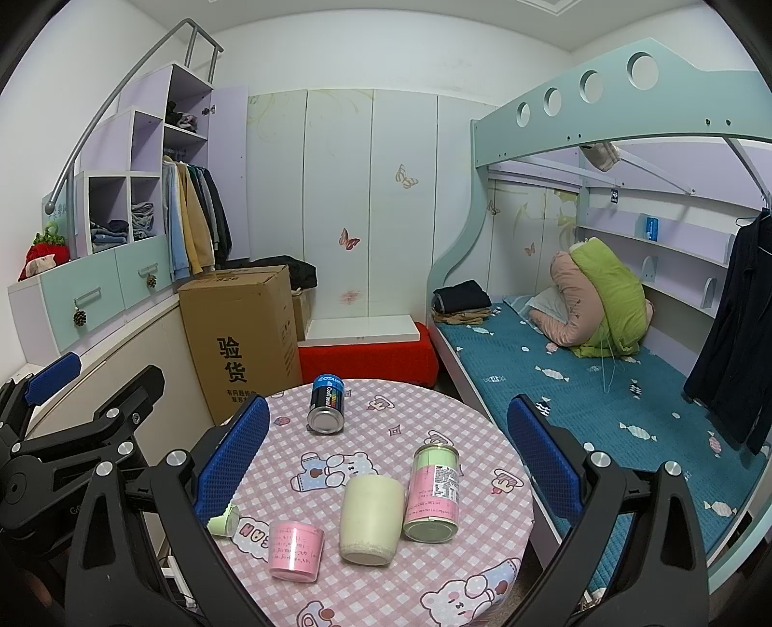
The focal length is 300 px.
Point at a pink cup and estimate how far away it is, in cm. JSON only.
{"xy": [296, 545], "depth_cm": 24.6}
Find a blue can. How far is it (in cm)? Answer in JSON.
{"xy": [325, 414], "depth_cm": 47.8}
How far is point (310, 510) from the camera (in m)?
0.34
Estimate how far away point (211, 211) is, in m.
1.33
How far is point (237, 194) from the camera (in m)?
1.49
